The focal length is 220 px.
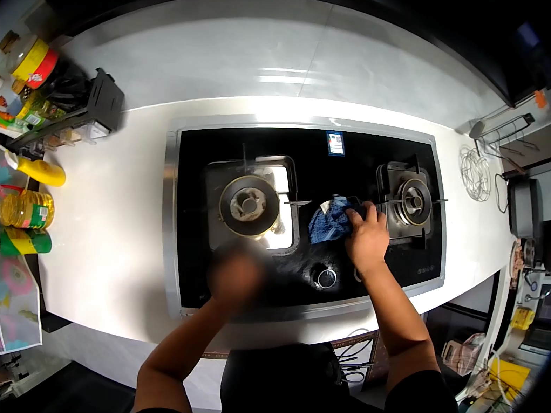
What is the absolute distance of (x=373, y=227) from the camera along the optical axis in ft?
1.21

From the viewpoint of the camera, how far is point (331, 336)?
448 mm

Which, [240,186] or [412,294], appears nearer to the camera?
[240,186]

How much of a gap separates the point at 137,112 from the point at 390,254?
74.8 cm

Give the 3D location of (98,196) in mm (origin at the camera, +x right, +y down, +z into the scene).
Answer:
(-434, -25, 401)

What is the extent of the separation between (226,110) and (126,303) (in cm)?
52.9

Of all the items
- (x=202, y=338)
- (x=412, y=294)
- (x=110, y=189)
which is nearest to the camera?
(x=202, y=338)

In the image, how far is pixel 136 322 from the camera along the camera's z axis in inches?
15.30

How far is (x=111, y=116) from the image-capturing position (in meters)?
0.34

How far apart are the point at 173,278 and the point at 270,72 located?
49.8 cm

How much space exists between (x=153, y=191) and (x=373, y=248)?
47.2 cm

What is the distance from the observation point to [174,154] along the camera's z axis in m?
0.45

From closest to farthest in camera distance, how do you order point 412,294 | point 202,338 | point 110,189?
point 202,338, point 110,189, point 412,294

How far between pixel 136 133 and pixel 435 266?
0.91m

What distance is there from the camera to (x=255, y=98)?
484 millimetres

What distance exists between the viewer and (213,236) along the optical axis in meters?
0.42

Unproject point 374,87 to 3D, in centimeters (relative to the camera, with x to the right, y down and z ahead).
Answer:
(25.1, -29.0, 43.6)

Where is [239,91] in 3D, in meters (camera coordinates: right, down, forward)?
(-0.081, -0.278, 0.466)

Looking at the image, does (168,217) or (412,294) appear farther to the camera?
(412,294)

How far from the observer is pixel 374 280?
1.128ft

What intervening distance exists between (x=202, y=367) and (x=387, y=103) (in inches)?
61.53

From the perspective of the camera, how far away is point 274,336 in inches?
18.09
